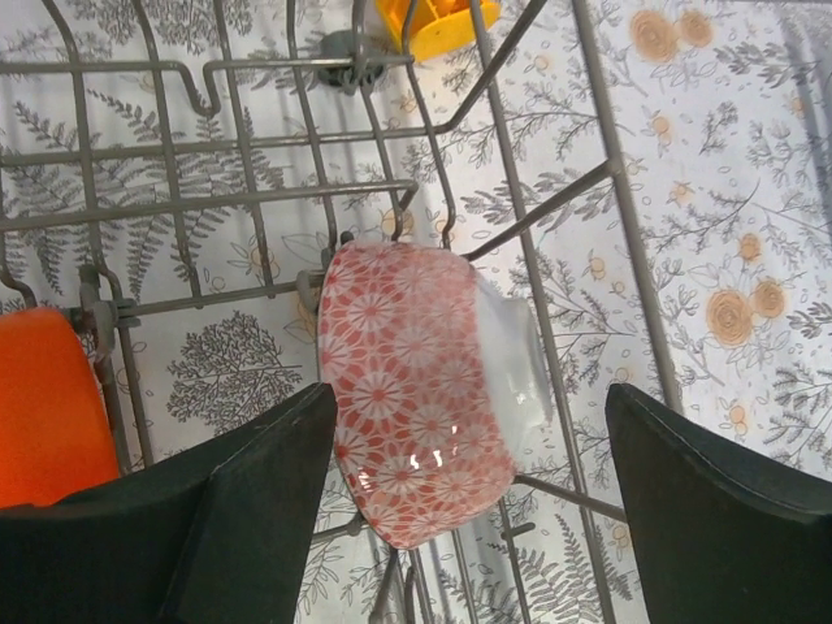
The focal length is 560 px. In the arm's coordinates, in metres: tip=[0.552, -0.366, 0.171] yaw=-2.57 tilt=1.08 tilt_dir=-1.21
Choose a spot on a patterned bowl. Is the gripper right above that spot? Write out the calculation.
Patterned bowl: pixel (432, 367)
Where the gripper would land: (449, 390)
Offset right in the picture ≈ -0.005 m
Offset up in the picture ≈ 0.007 m
Picture right, in the arm's axes = (cos(yaw), sin(yaw)) = (cos(-2.57), sin(-2.57)) = (-0.841, -0.541)
Picture up, in the arm's axes = (-sin(yaw), cos(yaw)) = (0.541, -0.841)
Move = offset right * picture right + offset up * picture up = -0.005 * (-0.841, -0.541) + 0.007 * (0.541, -0.841) = (0.008, -0.003) m
Goal = tip + move = (0.552, -0.366) + (0.008, -0.003) = (0.560, -0.369) m
Distance to move = sqrt(0.008^2 + (-0.003)^2) = 0.009 m
Lined up (within 0.02 m)? 0.009 < 0.02, so yes
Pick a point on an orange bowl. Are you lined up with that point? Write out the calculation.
Orange bowl: pixel (22, 449)
Where the gripper would land: (449, 390)
Offset right in the picture ≈ -0.111 m
Offset up in the picture ≈ -0.017 m
Picture right, in the arm's axes = (cos(yaw), sin(yaw)) = (cos(-2.57), sin(-2.57)) = (-0.841, -0.541)
Picture up, in the arm's axes = (-sin(yaw), cos(yaw)) = (0.541, -0.841)
Move = offset right * picture right + offset up * picture up = -0.111 * (-0.841, -0.541) + (-0.017) * (0.541, -0.841) = (0.084, 0.074) m
Goal = tip + move = (0.552, -0.366) + (0.084, 0.074) = (0.636, -0.292) m
Distance to move = sqrt(0.084^2 + 0.074^2) = 0.112 m
Lined up (within 0.02 m)? 0.112 >= 0.02, so no
